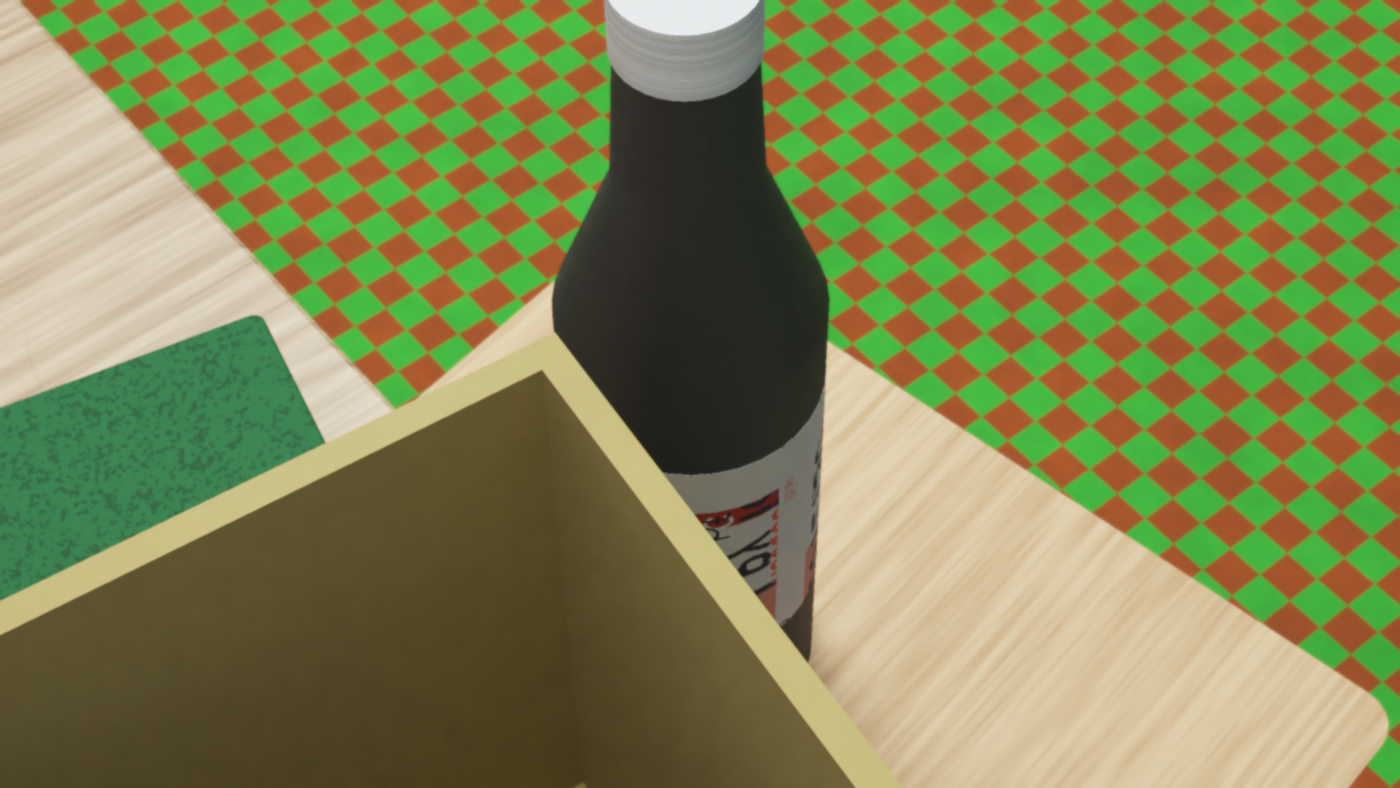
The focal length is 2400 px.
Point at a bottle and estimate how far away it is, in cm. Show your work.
Location: (706, 293)
Endpoints: (552, 320), (827, 333)
Apparent size = sqrt((827 - 552)**2 + (333 - 320)**2) = 275 px
Real size ~ 5.8 cm
Distance = focal length * real size / apparent size = 2400 * 5.8 / 275 = 50.6 cm
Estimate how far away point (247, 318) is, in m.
0.64
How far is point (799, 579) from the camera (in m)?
0.57
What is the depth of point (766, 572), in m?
0.56
